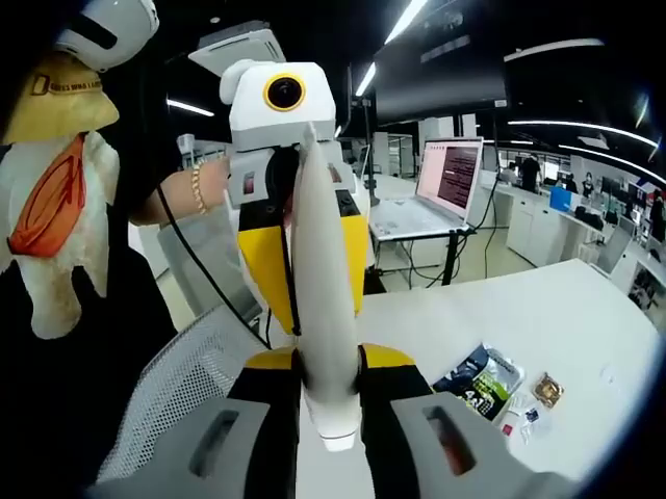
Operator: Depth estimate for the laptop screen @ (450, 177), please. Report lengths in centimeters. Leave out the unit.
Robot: 56.2
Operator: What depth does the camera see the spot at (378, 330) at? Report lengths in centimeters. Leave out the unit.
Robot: 39.1
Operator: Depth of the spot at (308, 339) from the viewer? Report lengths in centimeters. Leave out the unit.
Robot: 8.0
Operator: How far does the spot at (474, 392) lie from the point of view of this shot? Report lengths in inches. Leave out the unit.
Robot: 8.7
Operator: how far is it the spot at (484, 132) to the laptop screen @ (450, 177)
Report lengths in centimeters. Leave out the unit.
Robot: 513.8
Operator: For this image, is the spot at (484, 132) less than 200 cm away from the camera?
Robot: no
